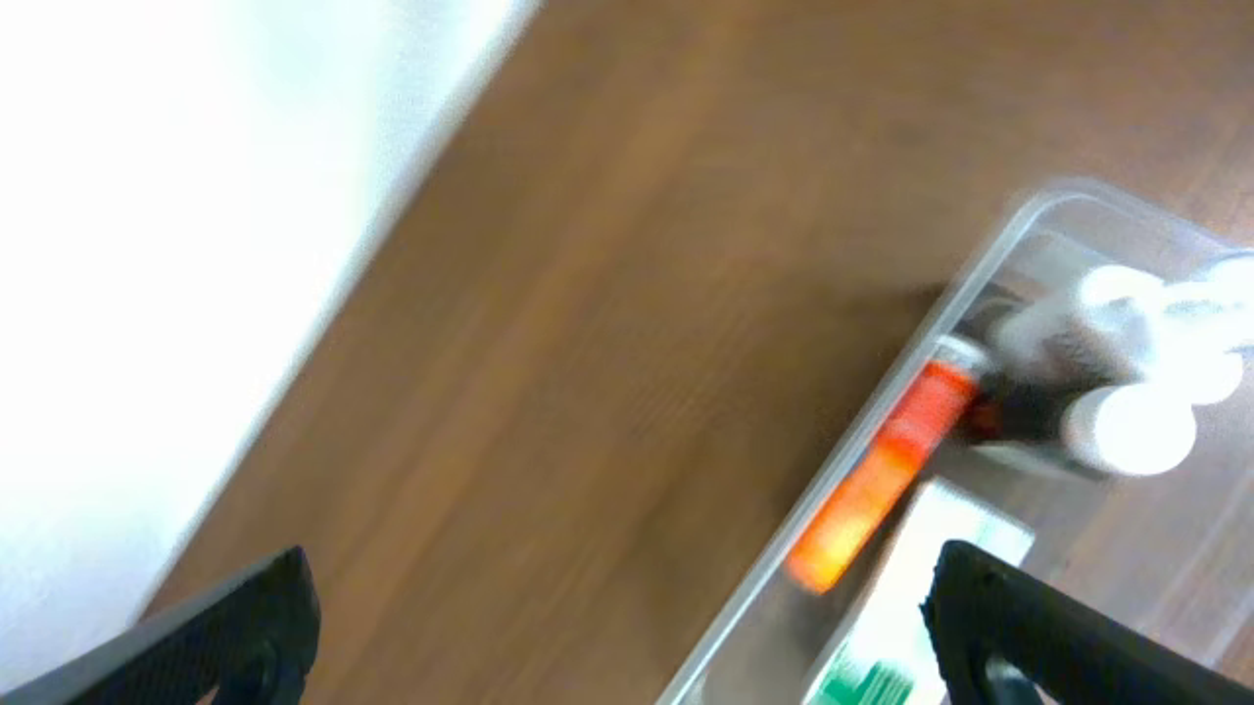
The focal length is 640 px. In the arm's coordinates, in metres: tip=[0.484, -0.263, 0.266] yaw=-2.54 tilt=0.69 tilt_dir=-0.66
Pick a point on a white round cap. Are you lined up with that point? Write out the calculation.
White round cap: at (1129, 427)
Going straight down, the gripper lands at: (744, 506)
Error right in the image: about 0.141 m
Error up in the image: about 0.033 m
Image right, in the arm's axes = (cos(yaw), sin(yaw)) = (cos(-2.54), sin(-2.54)) = (-0.824, -0.566)
Image up, in the arm's axes = (-sin(yaw), cos(yaw)) = (0.566, -0.824)
Move = error right * image right + error up * image up = 0.141 * (-0.824, -0.566) + 0.033 * (0.566, -0.824) = (-0.098, -0.107) m
New position = tip + move = (0.484, -0.263) + (-0.098, -0.107) = (0.386, -0.370) m
Length of the move = sqrt((-0.098)^2 + (-0.107)^2) = 0.145 m
Lined up (within 0.02 m)? 0.145 >= 0.02, so no
